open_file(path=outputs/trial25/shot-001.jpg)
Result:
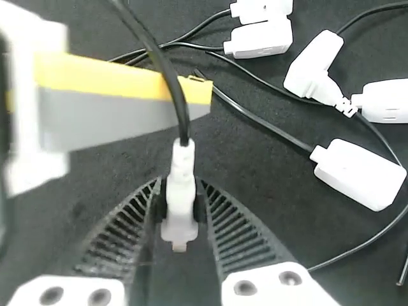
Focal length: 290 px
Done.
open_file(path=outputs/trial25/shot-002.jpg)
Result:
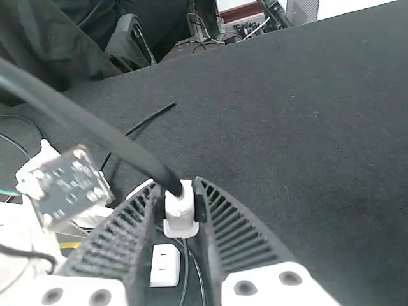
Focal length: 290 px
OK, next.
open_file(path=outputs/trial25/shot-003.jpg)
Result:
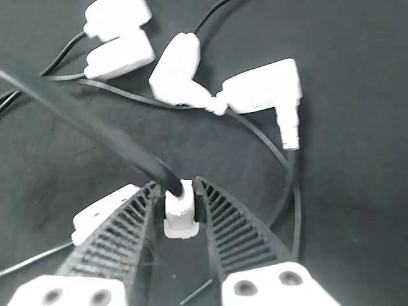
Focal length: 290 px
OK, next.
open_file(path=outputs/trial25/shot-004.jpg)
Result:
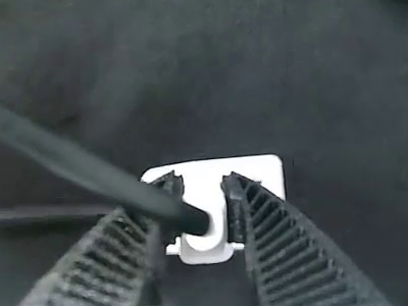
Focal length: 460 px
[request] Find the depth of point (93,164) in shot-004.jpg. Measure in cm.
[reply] 10.1 centimetres
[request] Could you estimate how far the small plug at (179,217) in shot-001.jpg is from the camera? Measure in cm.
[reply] 12.2 centimetres
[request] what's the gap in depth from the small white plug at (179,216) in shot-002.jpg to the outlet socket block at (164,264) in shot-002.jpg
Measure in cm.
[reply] 10.5 centimetres
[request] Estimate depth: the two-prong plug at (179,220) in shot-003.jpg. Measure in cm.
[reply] 12.1 centimetres
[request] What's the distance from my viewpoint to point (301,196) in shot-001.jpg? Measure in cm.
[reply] 20.6 centimetres
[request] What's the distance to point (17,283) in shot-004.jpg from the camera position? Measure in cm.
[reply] 18.4 centimetres
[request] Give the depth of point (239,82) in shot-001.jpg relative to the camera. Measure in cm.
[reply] 25.4 centimetres
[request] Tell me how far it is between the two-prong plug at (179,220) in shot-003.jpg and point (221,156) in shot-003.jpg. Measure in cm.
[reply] 10.0 centimetres
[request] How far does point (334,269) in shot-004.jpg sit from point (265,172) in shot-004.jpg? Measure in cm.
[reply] 7.8 centimetres
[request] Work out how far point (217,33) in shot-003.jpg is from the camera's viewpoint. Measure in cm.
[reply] 25.0 centimetres
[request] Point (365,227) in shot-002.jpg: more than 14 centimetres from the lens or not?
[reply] yes
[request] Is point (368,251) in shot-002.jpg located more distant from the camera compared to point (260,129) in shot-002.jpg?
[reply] no
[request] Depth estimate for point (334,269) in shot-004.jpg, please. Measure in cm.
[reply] 9.2 centimetres
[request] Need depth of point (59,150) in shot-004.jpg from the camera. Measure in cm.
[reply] 9.7 centimetres
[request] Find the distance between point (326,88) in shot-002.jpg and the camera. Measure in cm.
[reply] 31.2 centimetres
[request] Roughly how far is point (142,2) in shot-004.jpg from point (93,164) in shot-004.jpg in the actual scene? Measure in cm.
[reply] 11.2 centimetres
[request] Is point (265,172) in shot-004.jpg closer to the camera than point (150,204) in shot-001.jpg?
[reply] no
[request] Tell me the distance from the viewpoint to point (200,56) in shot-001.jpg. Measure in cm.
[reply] 27.4 centimetres
